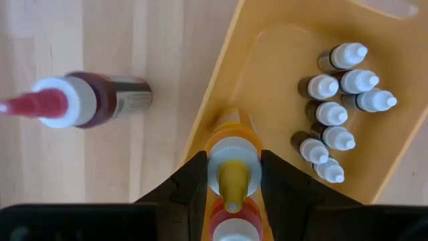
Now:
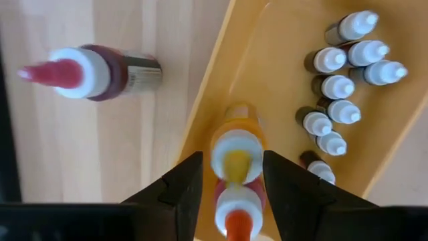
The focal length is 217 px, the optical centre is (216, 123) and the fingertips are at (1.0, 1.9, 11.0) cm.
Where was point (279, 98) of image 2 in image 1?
[274, 123]
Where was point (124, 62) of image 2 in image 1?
[113, 88]
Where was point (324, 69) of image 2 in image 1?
[318, 95]
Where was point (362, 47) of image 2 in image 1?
[354, 76]
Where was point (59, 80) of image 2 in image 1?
[41, 111]
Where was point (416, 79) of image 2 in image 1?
[406, 108]
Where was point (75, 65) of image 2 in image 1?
[59, 95]
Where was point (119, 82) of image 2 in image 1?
[107, 108]
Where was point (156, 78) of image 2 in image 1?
[146, 101]
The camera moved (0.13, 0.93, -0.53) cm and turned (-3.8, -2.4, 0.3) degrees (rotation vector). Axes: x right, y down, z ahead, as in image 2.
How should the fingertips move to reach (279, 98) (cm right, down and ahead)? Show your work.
Match in image 1: (274, 123)
Lens distortion: small
Corrected for the turn = (274, 123) rotated by (3.8, 2.4, -0.3) degrees = (284, 108)
Disparity in y = 108 - 98 = 10 px
Pixels from centre = 108 - 123 = -15 px
Depth = (focal length × move down - pixels from centre × move ahead) / disparity = (217 × 0.93 - (-15) × (-0.53)) / 10 = (201.81 - 7.95) / 10 = 193.86 / 10 = 19.4 cm
Right of the camera = (x - centre x) × depth / focal length = (279 - 216) × 19.4 / 217 = 5.6 cm
Down from the camera = (y - centre y) × depth / focal length = (98 - 123) × 19.4 / 217 = -2.2 cm
Offset = (right, down, depth) - fingertips = (5.6, -2.2, 19.4) - (1.0, 1.9, 11.0) = (4.6, -4.1, 8.4) cm
Would the fingertips close on that exact spot? no
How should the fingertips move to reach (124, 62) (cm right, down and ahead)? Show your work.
Match in image 1: (113, 88)
Lens distortion: small
Corrected for the turn = (113, 88) rotated by (3.8, 2.4, -0.3) degrees = (122, 74)
Disparity in y = 74 - 62 = 12 px
Pixels from centre = 74 - 123 = -49 px
Depth = (focal length × move down - pixels from centre × move ahead) / disparity = (217 × 0.93 - (-49) × (-0.53)) / 12 = (201.81 - 25.97) / 12 = 175.84 / 12 = 14.7 cm
Right of the camera = (x - centre x) × depth / focal length = (124 - 216) × 14.7 / 217 = -6.2 cm
Down from the camera = (y - centre y) × depth / focal length = (62 - 123) × 14.7 / 217 = -4.1 cm
Offset = (right, down, depth) - fingertips = (-6.2, -4.1, 14.7) - (1.0, 1.9, 11.0) = (-7.2, -6.0, 3.7) cm
Would the fingertips close on that exact spot? no
